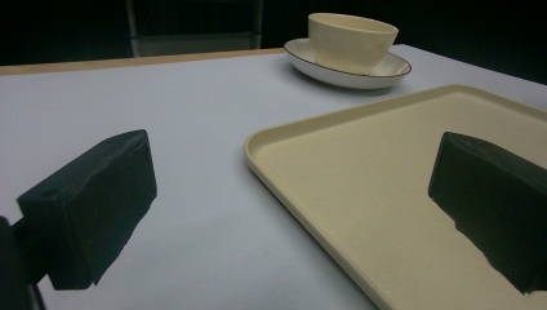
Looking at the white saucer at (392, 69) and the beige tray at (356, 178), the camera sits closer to the beige tray.
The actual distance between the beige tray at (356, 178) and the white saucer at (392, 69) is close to 27 centimeters.
